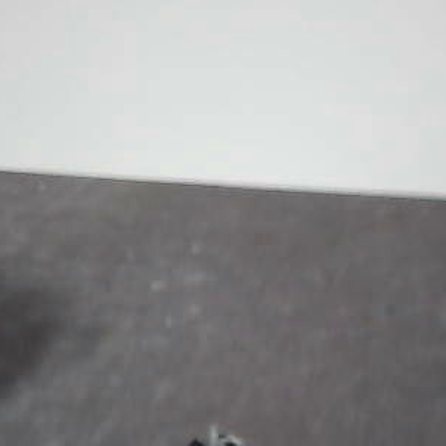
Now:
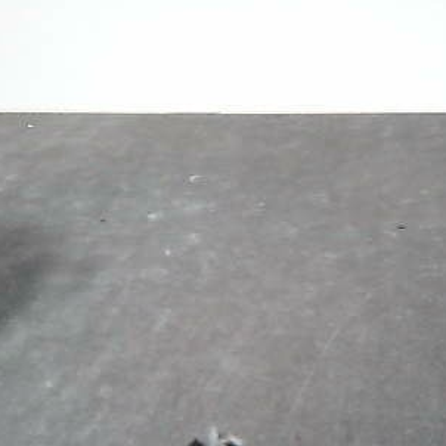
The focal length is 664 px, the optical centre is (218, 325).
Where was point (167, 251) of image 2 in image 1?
[169, 321]
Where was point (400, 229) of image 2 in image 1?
[390, 311]
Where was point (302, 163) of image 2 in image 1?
[299, 240]
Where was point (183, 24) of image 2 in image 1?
[193, 103]
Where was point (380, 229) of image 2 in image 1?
[370, 310]
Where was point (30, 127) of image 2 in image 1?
[41, 190]
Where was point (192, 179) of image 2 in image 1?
[194, 250]
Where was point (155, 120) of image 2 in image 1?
[161, 189]
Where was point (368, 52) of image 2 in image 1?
[365, 138]
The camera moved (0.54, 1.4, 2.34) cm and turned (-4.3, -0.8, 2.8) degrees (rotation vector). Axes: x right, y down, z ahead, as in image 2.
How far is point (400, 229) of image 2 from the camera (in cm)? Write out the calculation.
In image 1: (390, 311)
Lens distortion: small
Without the rotation = (390, 311) rotated by (4.3, 0.8, -2.8) degrees = (399, 252)
Shift in y = 252 - 229 = 23 px
Pixels from centre = 252 - 325 = -73 px
Depth = (focal length * move down - pixels from centre * move ahead) / shift = (664 * 1.4 - (-73) * 2.34) / 23 = (929.6 - (-170.82)) / 23 = 1100.42 / 23 = 47.8 cm
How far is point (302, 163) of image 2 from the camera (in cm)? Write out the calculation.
In image 1: (299, 240)
Lens distortion: small
Without the rotation = (299, 240) rotated by (4.3, 0.8, -2.8) degrees = (304, 184)
Shift in y = 184 - 163 = 21 px
Pixels from centre = 184 - 325 = -141 px
Depth = (focal length * move down - pixels from centre * move ahead) / shift = (664 * 1.4 - (-141) * 2.34) / 21 = (929.6 - (-329.94)) / 21 = 1259.54 / 21 = 60.0 cm
